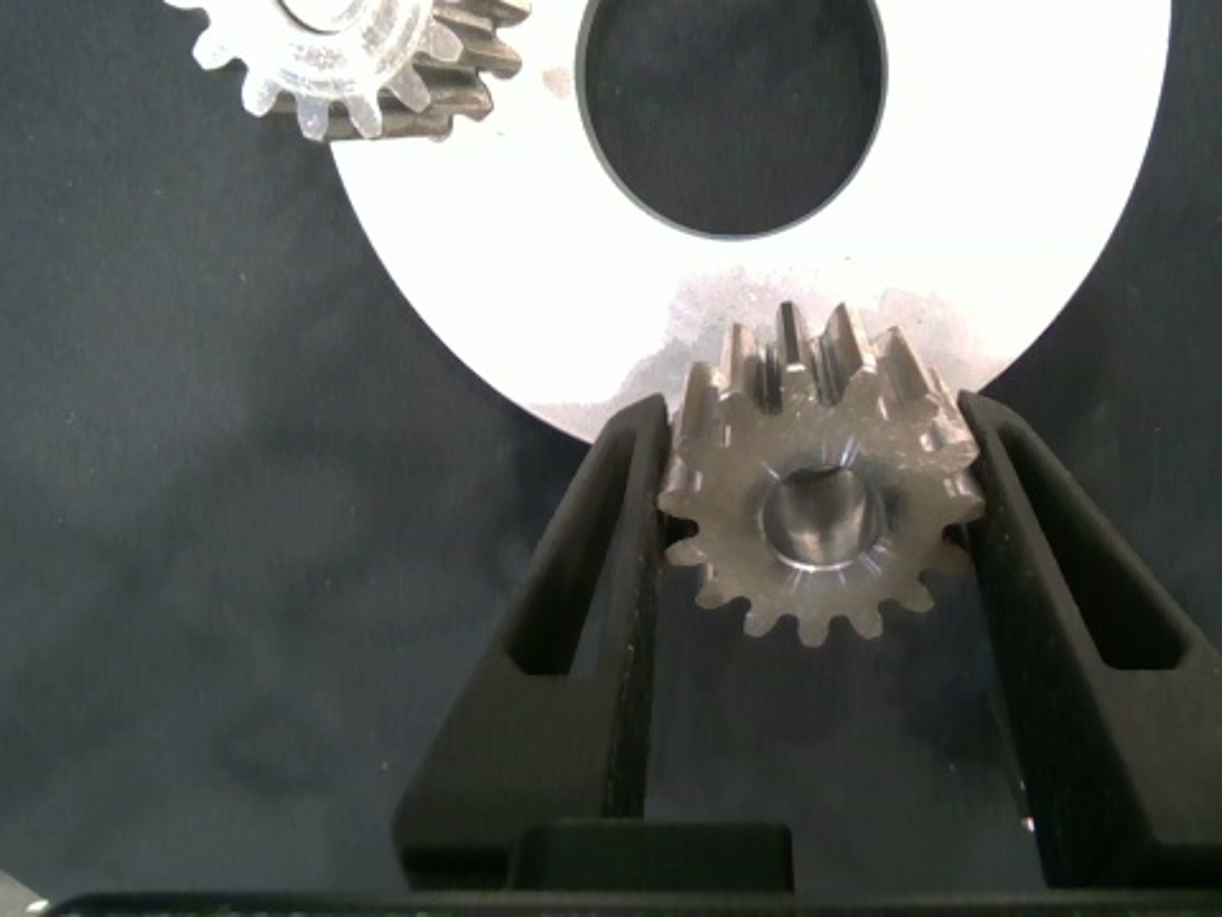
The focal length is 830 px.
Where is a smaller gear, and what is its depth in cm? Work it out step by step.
Location: (813, 510)
Edges: (675, 446), (982, 507)
Apparent span = √((982 − 675)² + (507 − 446)²) = 313 px
True span ≈ 3.9 cm
Depth = focal length × true span ÷ apparent span = 830 × 3.9 ÷ 313 = 10.3 cm
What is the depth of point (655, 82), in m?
0.139
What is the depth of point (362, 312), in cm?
15.8
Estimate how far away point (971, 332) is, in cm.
14.4
